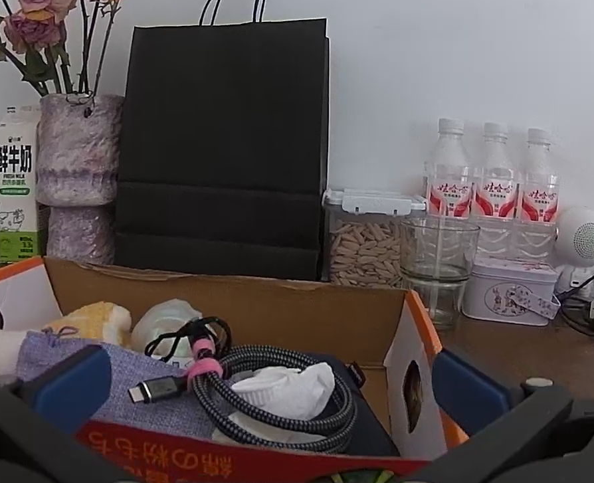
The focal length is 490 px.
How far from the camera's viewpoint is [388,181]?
26.10 inches

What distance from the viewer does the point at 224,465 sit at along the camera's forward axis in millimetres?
170

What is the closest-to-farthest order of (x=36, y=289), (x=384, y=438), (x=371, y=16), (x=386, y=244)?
(x=384, y=438)
(x=36, y=289)
(x=386, y=244)
(x=371, y=16)

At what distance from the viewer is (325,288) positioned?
0.391 metres

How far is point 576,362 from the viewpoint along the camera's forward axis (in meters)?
0.415

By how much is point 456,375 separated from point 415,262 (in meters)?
0.430

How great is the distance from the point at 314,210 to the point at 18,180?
1.418 feet

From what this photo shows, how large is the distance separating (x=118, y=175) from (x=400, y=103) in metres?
0.384

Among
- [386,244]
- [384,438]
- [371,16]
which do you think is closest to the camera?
[384,438]

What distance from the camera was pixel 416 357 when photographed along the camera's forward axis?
302mm

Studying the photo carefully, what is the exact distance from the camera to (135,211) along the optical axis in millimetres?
594

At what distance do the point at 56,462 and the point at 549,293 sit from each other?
1.844ft

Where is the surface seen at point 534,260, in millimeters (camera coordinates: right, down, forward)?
(311, 25, 593)

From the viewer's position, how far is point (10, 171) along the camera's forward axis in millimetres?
628

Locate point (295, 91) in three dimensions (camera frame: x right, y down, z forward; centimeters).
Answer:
(-0.1, -17.0, 54.4)

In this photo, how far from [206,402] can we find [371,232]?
1.216 feet

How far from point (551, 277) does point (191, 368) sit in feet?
1.440

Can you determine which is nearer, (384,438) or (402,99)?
(384,438)

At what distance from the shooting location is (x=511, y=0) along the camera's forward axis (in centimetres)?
59.5

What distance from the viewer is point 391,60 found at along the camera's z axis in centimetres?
63.5

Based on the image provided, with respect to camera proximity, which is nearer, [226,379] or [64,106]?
[226,379]

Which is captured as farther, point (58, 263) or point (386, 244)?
point (386, 244)

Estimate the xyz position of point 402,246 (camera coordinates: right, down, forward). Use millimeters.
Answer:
(119, 5, 547)
